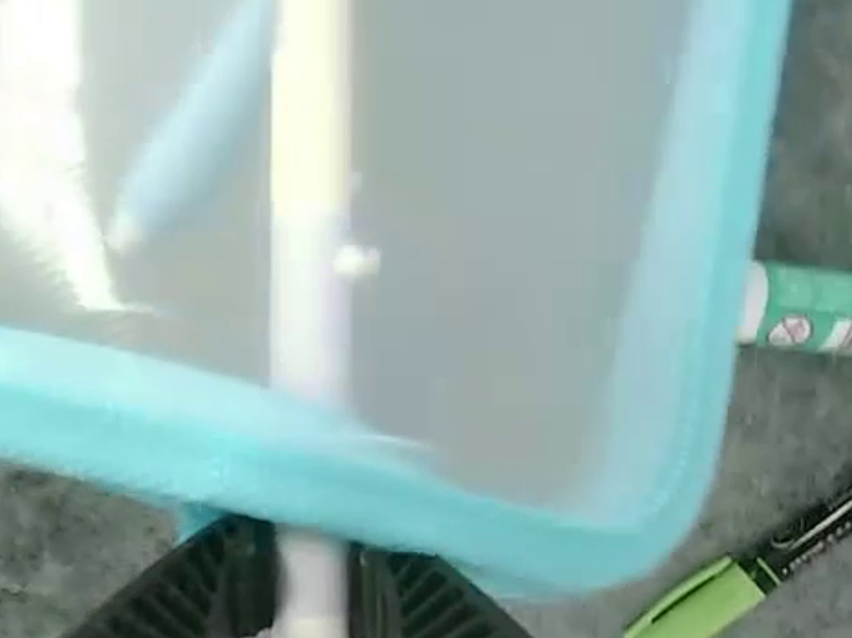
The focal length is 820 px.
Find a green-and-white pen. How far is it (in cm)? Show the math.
Pixel: (841, 313)
Edge pixels: (833, 353), (842, 273)
Size in the image = √((842 − 833)² + (353 − 273)²) = 81 px
Physical size ≈ 2.0 cm
Distance from the camera = focal length × physical size / size in the image = 820 × 2.0 / 81 = 20.2 cm
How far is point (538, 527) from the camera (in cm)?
13.4
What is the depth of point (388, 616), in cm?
10.9
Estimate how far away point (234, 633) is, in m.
0.114
